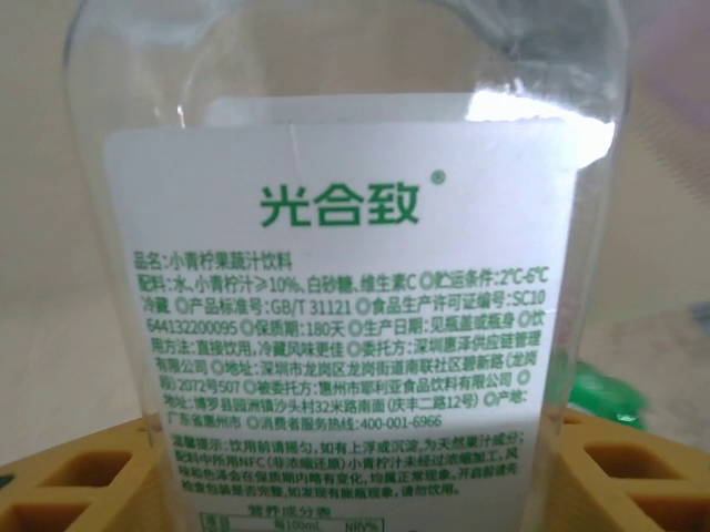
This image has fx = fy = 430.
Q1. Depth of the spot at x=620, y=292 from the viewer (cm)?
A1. roughly 38.8 cm

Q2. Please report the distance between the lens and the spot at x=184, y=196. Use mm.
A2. roughly 56 mm

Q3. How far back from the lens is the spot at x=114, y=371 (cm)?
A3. roughly 30.0 cm

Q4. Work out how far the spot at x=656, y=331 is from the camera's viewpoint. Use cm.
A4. roughly 55.1 cm

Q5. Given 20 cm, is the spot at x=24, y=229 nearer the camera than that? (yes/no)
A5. no

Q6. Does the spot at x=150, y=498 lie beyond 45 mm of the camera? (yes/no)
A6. yes

